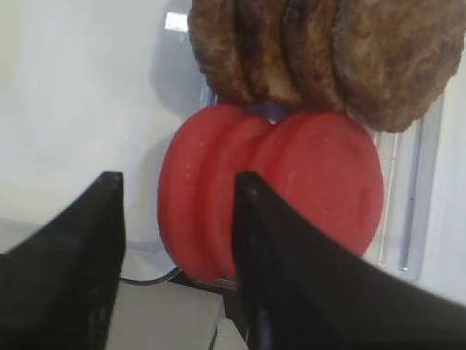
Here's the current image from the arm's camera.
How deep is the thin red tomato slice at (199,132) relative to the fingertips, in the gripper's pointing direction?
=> The thin red tomato slice at (199,132): 82 mm.
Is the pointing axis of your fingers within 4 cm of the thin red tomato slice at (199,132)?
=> yep
